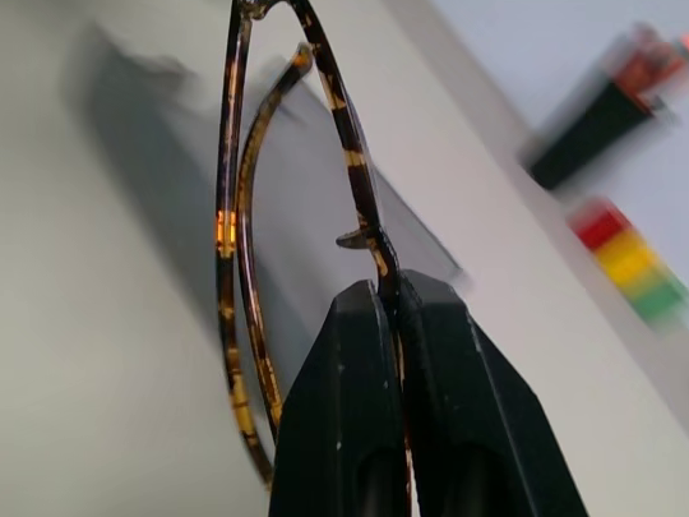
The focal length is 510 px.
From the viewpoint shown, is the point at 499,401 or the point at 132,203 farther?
the point at 132,203

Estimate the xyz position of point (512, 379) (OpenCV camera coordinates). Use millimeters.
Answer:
(23, 16, 67)

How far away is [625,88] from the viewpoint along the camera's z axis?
0.498 m

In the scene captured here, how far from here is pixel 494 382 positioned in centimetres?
6.5

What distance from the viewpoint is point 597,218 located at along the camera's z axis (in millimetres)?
542

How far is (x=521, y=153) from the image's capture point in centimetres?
62.2

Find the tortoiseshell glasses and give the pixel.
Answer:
(245, 215)

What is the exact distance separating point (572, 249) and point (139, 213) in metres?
0.443

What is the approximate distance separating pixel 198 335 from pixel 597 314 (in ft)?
1.241

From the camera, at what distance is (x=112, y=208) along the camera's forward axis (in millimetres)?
199

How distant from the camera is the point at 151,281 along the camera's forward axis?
0.189 metres

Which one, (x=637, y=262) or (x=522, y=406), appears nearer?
(x=522, y=406)

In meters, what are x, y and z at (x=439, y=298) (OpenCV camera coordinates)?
(0.015, 0.006, 0.080)

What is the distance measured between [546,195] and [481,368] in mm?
560

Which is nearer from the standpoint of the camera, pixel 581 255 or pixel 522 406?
pixel 522 406

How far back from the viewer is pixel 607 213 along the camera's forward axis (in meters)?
0.537

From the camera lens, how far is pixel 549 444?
0.061 metres
